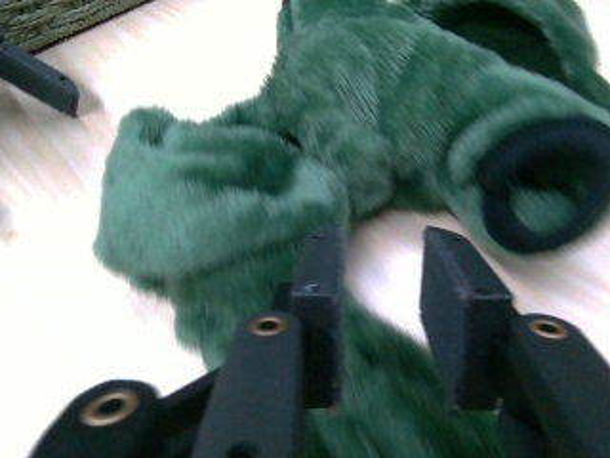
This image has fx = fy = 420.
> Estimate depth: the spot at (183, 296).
0.133 metres
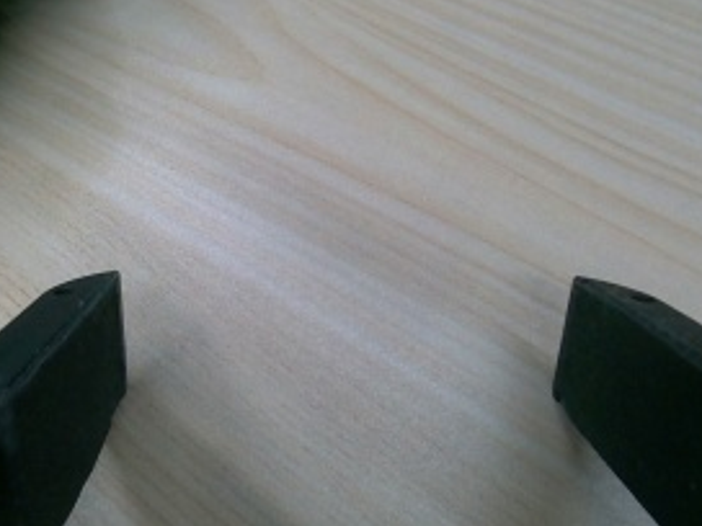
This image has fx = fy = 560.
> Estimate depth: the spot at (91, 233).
0.114 metres
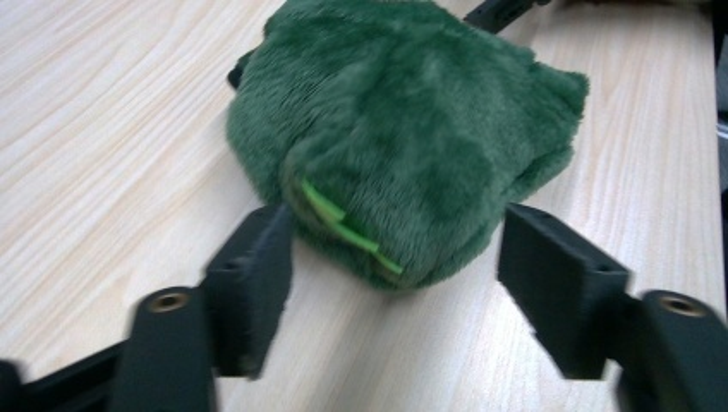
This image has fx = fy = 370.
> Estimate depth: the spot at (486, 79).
0.150 metres
